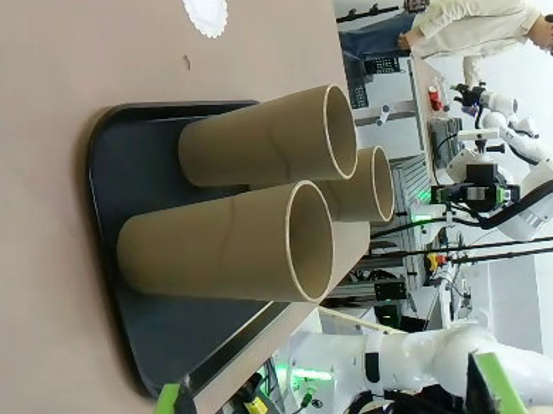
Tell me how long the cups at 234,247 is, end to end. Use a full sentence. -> Measured along its longest side, the cups at 234,247 are about 16.9 centimetres.
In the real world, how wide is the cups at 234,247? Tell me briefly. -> The cups at 234,247 are roughly 7.1 centimetres across.
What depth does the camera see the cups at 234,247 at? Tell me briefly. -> The camera depth at the cups at 234,247 is 33.4 centimetres.
